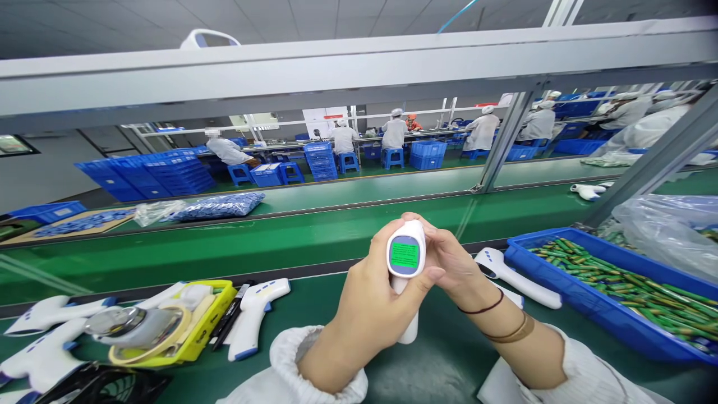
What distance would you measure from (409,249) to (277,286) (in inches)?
13.71

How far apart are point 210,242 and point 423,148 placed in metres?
3.734

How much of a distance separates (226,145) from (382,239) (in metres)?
4.261

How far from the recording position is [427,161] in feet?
11.349

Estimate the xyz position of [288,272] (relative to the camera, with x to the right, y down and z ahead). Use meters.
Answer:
(-0.152, 0.217, 0.419)

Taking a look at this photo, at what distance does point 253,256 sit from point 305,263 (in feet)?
0.535

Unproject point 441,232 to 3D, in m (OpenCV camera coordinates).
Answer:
(0.098, 0.041, 0.192)

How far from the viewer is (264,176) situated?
3.345m

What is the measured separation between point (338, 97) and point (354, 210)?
0.561 m

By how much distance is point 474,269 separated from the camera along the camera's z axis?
0.194m

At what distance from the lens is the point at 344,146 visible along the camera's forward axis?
361.3cm

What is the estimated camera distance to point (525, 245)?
41.3 cm

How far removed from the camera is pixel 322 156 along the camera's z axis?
306.9 centimetres

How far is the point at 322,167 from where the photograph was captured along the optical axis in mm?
3276

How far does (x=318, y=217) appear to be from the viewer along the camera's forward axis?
2.021ft

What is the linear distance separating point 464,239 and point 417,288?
1055mm

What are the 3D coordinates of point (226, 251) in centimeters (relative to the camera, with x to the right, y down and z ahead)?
(-38.6, 19.3, 53.4)

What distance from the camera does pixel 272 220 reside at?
0.623 meters
